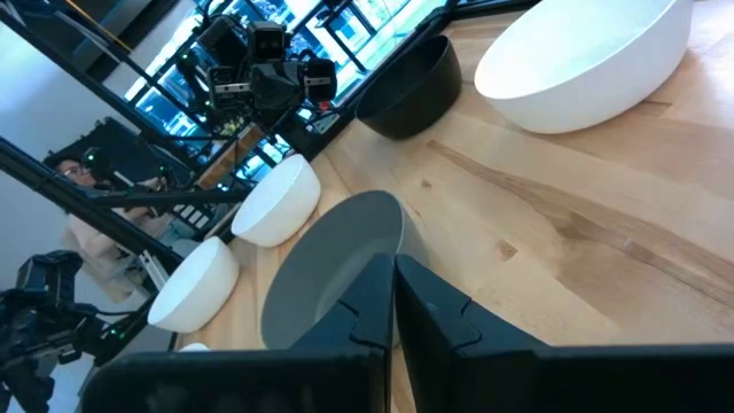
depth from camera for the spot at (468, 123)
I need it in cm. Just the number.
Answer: 41.3
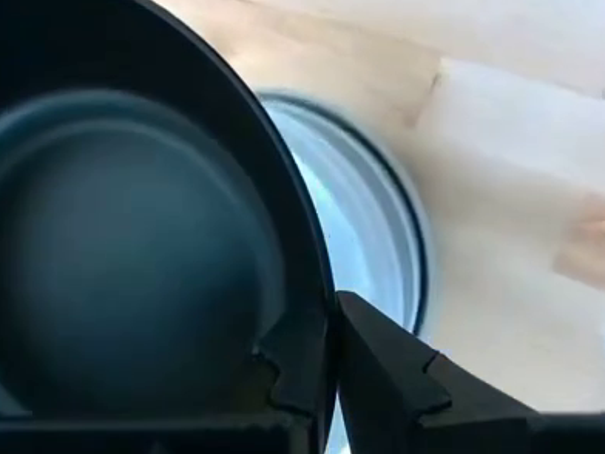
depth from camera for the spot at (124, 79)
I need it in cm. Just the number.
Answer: 13.8
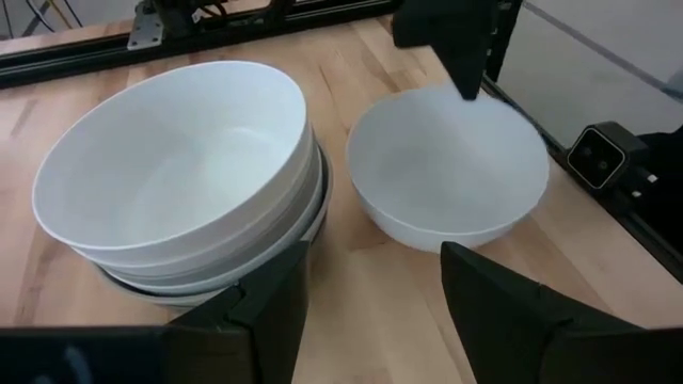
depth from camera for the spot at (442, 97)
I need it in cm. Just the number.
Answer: 31.2
